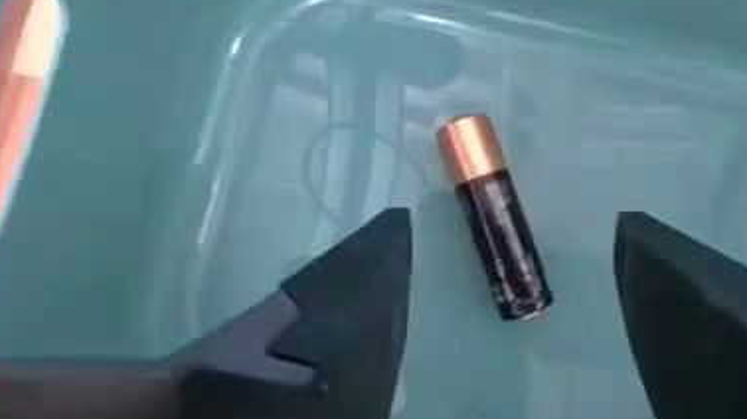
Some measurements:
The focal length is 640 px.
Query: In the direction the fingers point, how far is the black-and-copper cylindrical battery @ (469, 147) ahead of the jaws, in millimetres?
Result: 42
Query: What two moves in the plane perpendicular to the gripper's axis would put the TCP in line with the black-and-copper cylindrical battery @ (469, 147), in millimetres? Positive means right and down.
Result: (-8, -1)
